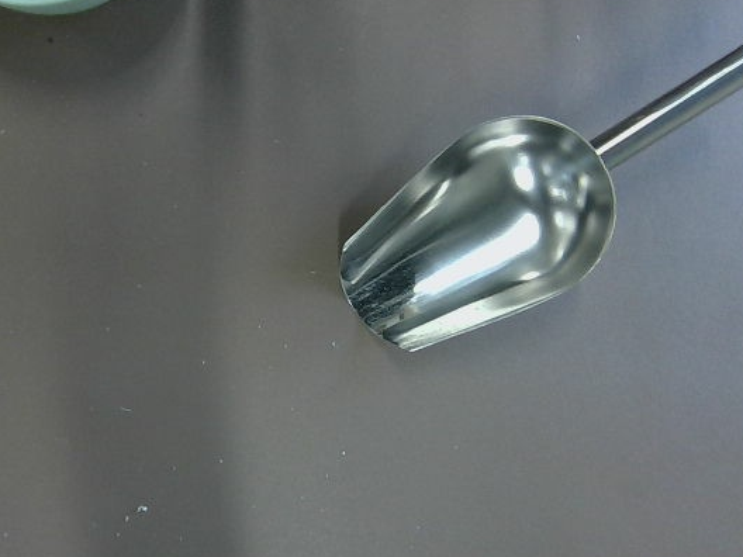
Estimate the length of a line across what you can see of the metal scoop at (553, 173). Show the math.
Real size ≈ 8.0 cm
Edges: (510, 119), (607, 241)
Size in pixels = sqrt((607 - 510)^2 + (241 - 119)^2) = 156 px
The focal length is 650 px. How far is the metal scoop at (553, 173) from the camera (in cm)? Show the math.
Distance = focal length * real size / size in pixels = 650 * 8.0 / 156 = 33.3 cm
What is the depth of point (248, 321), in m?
0.37
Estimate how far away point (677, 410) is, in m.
0.38
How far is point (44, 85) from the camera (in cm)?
36.5
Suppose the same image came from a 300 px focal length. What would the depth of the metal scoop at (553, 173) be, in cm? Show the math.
Distance = focal length * real size / size in pixels = 300 * 8.0 / 156 = 15.4 cm
